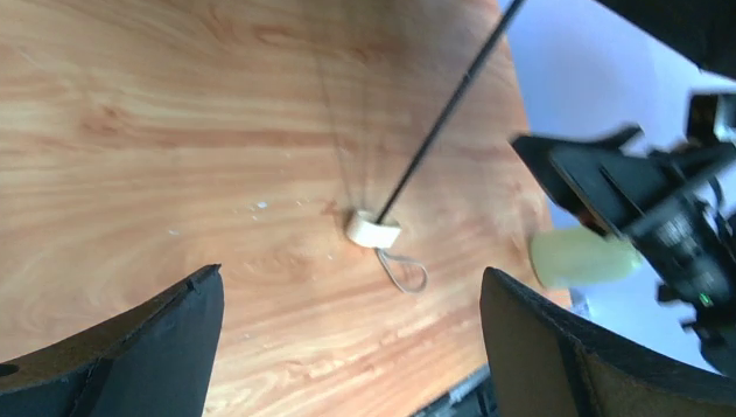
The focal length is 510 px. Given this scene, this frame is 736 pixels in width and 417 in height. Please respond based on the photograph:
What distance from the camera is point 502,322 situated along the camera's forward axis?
12.7 centimetres

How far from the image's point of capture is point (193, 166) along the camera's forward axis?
353 millimetres

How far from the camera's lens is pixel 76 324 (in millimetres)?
276

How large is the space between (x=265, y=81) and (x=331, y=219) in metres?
0.130

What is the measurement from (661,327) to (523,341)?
2.766 feet

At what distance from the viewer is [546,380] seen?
98mm

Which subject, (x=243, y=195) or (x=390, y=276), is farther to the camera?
(x=390, y=276)

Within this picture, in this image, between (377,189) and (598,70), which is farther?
(598,70)

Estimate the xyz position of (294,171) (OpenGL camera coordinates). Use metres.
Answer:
(-0.063, 0.031, -0.426)

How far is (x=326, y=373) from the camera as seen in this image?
404 mm

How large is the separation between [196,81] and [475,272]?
0.394m

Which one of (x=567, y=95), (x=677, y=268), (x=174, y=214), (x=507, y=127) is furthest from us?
(x=567, y=95)

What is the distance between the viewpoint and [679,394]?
64 mm

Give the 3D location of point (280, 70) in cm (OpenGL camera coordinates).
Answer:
(-7.7, 12.0, -43.9)

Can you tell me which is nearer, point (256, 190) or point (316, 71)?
point (256, 190)

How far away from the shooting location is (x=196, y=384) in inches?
4.74

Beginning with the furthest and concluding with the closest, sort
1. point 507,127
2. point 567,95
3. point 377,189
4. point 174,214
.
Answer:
1. point 567,95
2. point 507,127
3. point 377,189
4. point 174,214

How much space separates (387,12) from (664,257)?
389 mm

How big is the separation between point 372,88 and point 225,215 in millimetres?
242

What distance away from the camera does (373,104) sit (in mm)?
533

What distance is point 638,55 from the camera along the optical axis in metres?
0.792

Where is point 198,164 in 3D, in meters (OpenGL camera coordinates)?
(-0.121, 0.032, -0.357)
